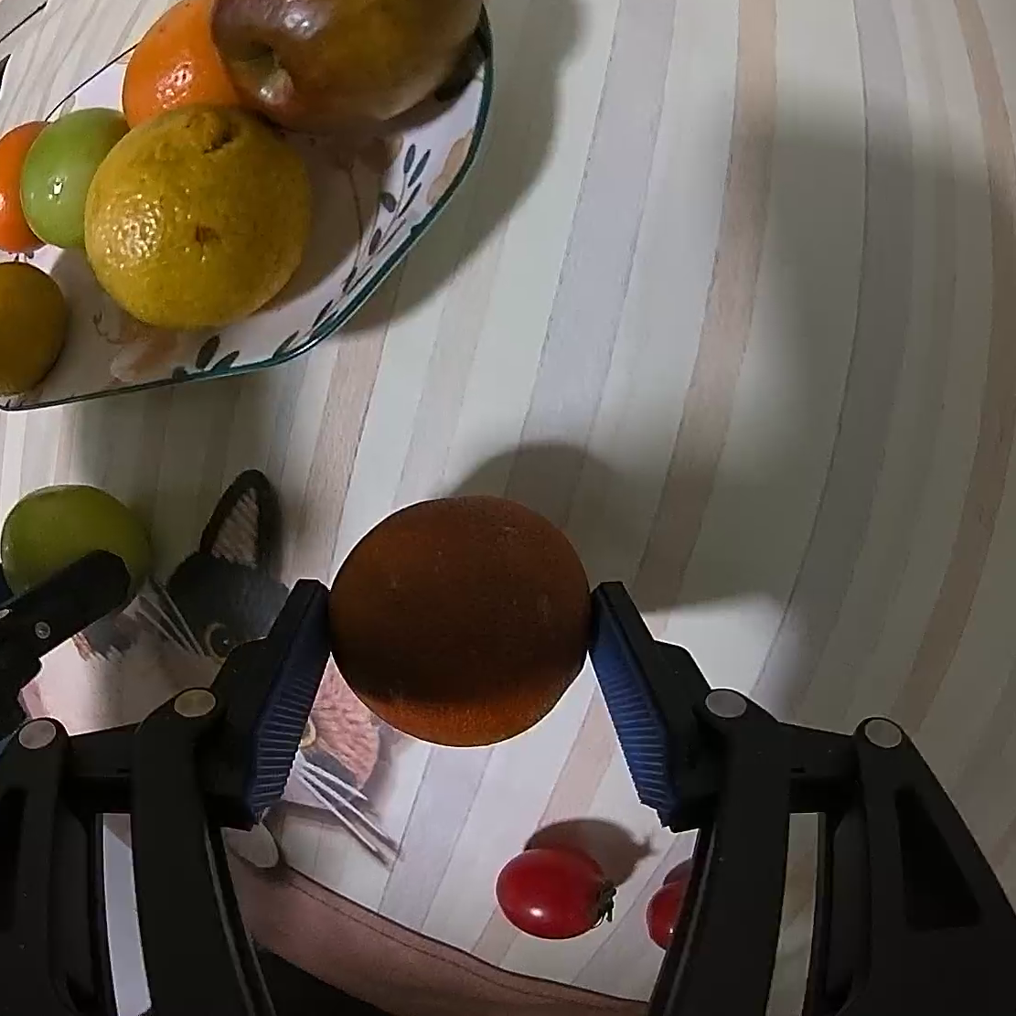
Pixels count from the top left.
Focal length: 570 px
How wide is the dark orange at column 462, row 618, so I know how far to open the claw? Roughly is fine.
5 cm

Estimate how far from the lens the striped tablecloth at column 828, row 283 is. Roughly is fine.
11 cm

